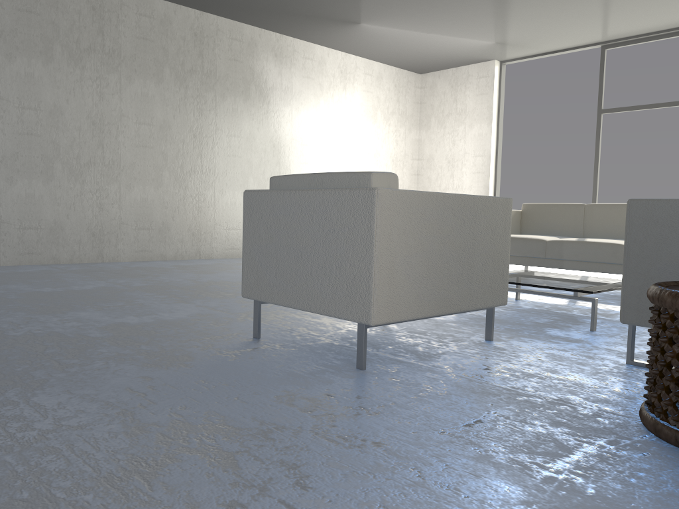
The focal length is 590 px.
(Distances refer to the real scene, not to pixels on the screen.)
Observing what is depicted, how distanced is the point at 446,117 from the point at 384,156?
1.00 meters

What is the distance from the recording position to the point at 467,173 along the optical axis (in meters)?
7.72

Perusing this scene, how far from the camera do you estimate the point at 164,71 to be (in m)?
5.68

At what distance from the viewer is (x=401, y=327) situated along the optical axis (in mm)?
2676

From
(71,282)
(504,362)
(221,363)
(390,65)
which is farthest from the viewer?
(390,65)

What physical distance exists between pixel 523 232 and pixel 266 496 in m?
4.55

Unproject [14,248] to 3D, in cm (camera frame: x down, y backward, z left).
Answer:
(-5, -490, 270)

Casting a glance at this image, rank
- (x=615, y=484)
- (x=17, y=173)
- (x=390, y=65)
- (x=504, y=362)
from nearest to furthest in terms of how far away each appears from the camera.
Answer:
(x=615, y=484), (x=504, y=362), (x=17, y=173), (x=390, y=65)

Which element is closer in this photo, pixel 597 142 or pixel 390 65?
pixel 597 142

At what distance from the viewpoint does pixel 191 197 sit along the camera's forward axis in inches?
235

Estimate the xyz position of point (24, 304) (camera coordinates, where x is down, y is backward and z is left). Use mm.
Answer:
(255, -2999, 1608)

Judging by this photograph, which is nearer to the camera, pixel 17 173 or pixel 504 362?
pixel 504 362

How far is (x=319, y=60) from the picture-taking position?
6.98 m

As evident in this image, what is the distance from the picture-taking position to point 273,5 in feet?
18.6

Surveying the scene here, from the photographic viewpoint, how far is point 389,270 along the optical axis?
6.21 ft

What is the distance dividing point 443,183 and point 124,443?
23.4 feet

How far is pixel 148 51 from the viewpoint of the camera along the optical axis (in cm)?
556

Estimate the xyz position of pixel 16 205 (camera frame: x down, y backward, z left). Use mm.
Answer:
(-410, -4878, 2682)

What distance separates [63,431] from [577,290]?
7.34 feet

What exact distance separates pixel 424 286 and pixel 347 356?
373mm

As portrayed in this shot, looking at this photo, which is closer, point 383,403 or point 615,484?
point 615,484

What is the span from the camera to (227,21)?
610cm

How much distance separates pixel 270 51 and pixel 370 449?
5.92 metres
